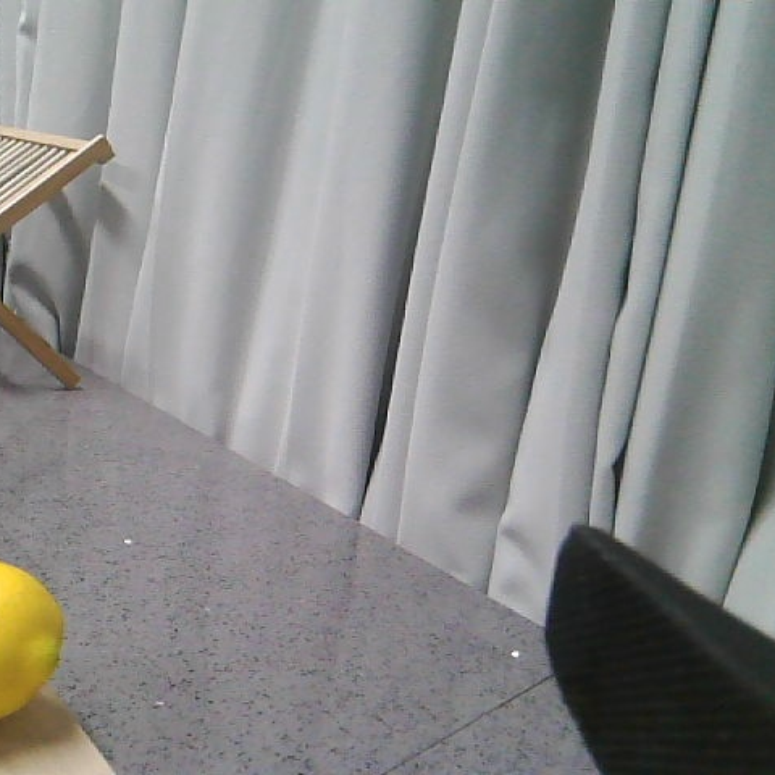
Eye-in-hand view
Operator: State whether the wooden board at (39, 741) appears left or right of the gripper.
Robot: Confirmed: left.
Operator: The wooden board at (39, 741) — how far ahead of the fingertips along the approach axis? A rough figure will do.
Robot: Looks like 16 centimeters.
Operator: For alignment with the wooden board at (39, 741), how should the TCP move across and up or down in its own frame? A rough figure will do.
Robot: Move 10 centimeters to the left and 19 centimeters down.
